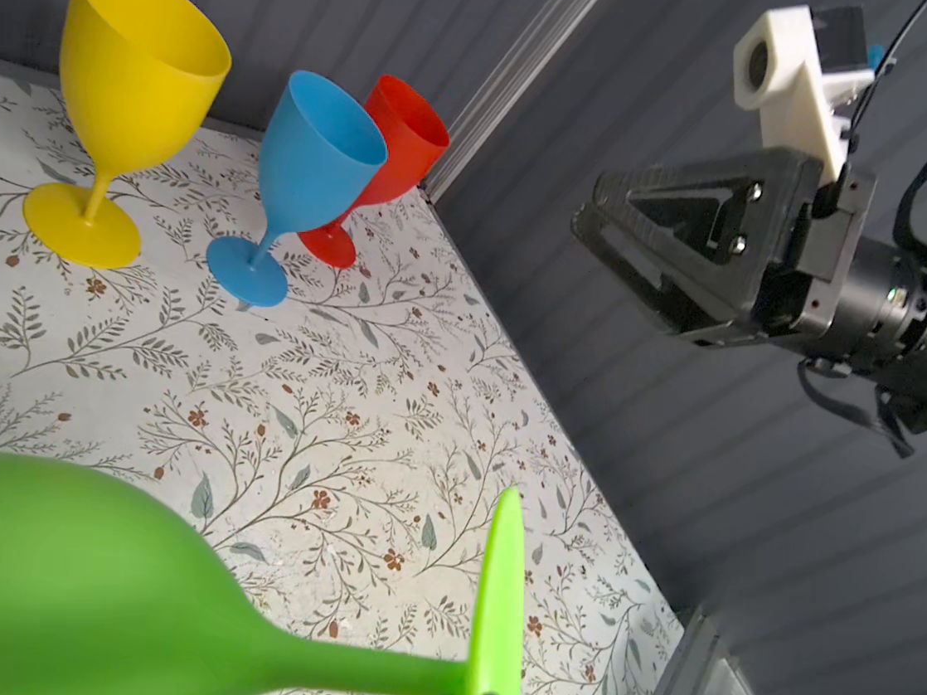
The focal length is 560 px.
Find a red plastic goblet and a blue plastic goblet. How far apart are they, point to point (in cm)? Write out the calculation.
Red plastic goblet: pixel (334, 250), depth ≈ 61.5 cm
Blue plastic goblet: pixel (323, 149), depth ≈ 39.1 cm
Offset across the image ≈ 4.5 cm
Depth offset = 61.5 − 39.1 = 22.4 cm
Straight-line distance = √(offset across the image² + depth offset²) = √(4.5² + 22.4²) = 22.8 cm
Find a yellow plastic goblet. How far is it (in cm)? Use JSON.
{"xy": [146, 60], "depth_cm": 30.4}
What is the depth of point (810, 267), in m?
0.219
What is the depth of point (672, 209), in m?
0.256
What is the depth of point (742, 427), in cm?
70.9
